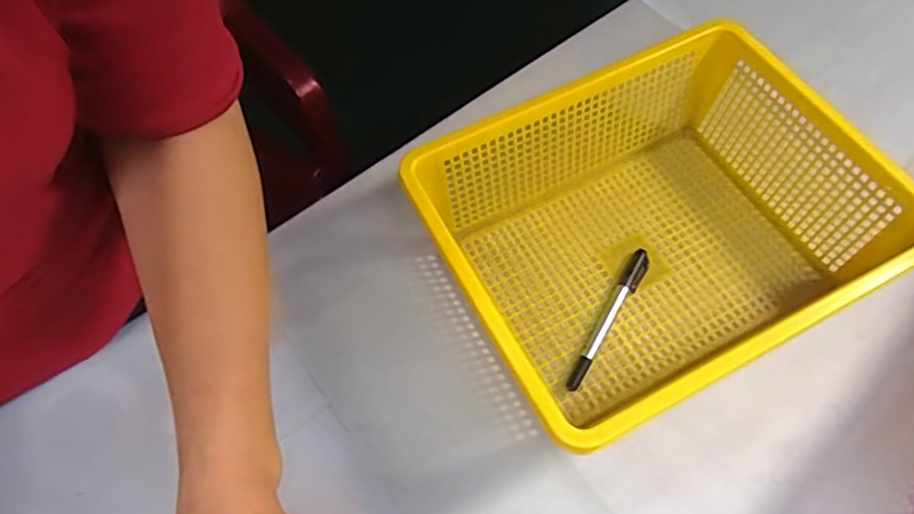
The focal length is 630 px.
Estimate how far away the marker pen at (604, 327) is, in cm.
48.7
